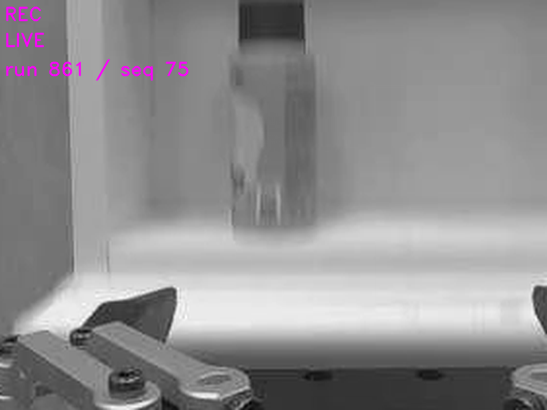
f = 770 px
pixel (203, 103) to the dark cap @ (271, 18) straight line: 95 mm
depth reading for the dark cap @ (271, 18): 381 mm
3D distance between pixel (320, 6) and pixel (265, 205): 137 mm
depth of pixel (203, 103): 460 mm
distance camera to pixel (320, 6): 446 mm
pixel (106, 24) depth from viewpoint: 375 mm
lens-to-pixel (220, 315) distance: 337 mm
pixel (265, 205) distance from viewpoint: 385 mm
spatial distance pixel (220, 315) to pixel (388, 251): 83 mm
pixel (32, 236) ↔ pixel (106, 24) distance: 160 mm
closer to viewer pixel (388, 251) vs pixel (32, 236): pixel (388, 251)
